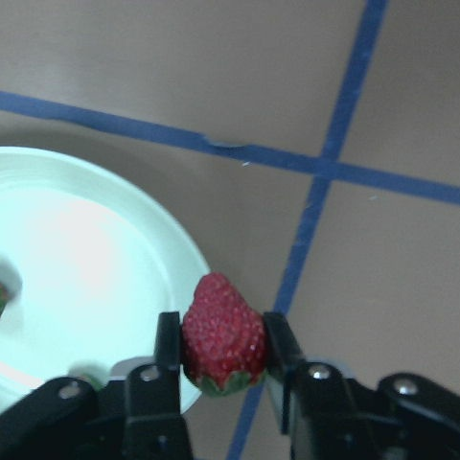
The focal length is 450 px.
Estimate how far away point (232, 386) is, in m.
0.137
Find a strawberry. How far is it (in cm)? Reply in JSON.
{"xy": [222, 331], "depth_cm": 14.1}
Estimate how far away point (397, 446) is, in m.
0.099
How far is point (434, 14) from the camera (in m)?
0.197
